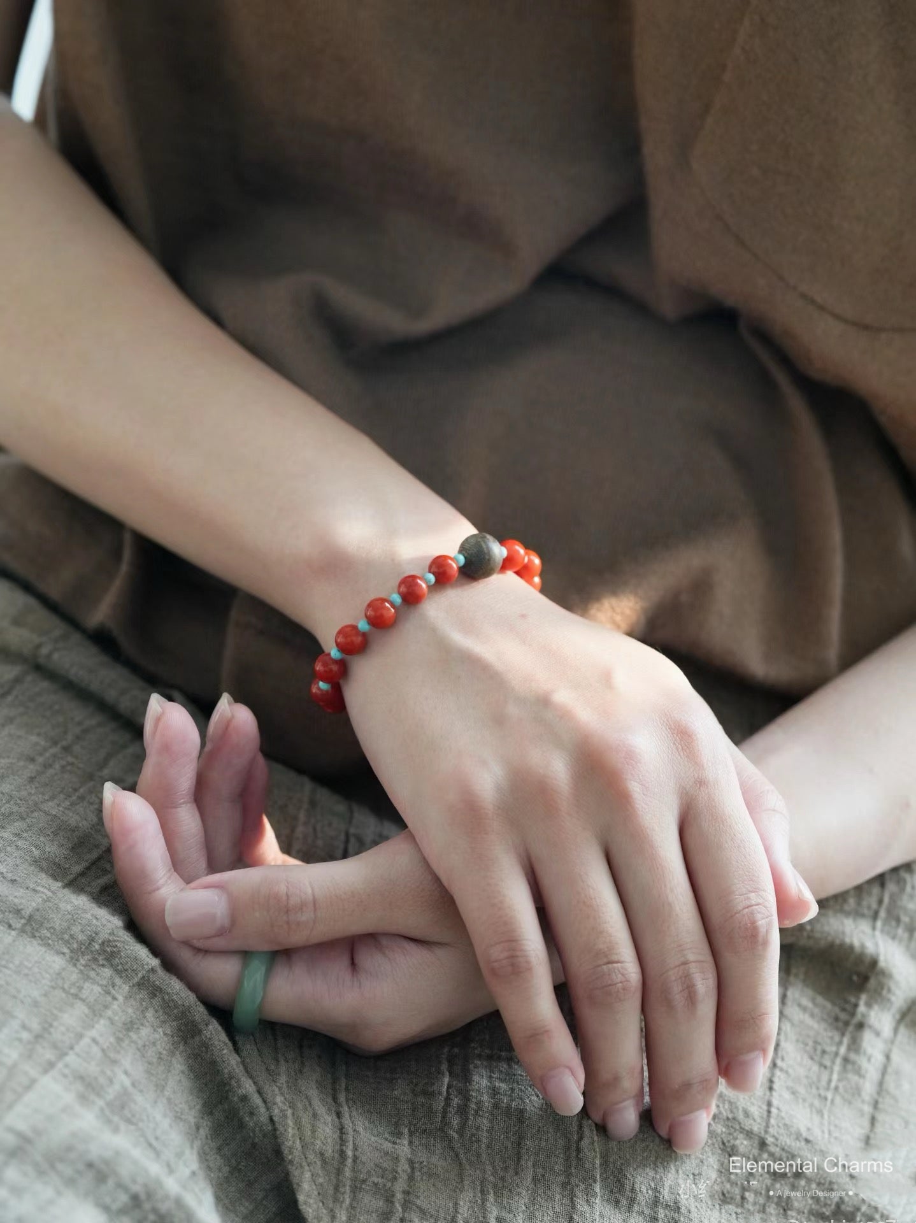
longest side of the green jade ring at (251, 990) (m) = 0.020
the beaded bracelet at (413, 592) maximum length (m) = 0.069
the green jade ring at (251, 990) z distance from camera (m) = 0.419
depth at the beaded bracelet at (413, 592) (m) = 0.455
